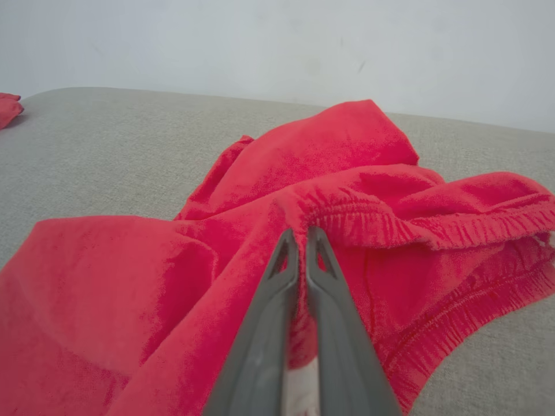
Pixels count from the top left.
What is the depth value of the point at (197,245)? Give it in centimetres. Tell me briefly.
The camera is 16.2 cm from the point at (197,245).
What is the depth value of the point at (148,32)? Give it in centimetres. Tell me briefly.
60.1 cm.
What margin of depth does the point at (459,155) have over the point at (420,277)? Give it in centimetres. Tell me briefly.
Roughly 10.6 cm.
So how far away from us is the point at (197,78) in this picture? Give it in centimetres. Tell me briefly.
Roughly 62.0 cm from the viewpoint.
